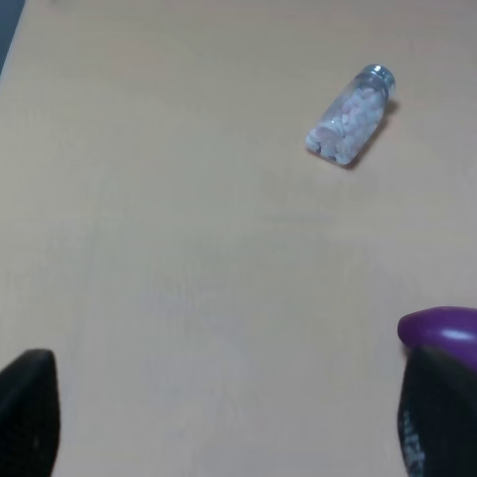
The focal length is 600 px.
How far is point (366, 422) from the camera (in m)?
0.328
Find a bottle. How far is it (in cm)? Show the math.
Pixel: (350, 121)
Edge pixels: (323, 157), (387, 70)
Size in the image = sqrt((387 - 323)^2 + (157 - 70)^2) = 108 px
Real size: about 8.0 cm
Distance = focal length * real size / size in the image = 600 * 8.0 / 108 = 44.4 cm
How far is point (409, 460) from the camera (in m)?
0.109
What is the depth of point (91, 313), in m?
0.368
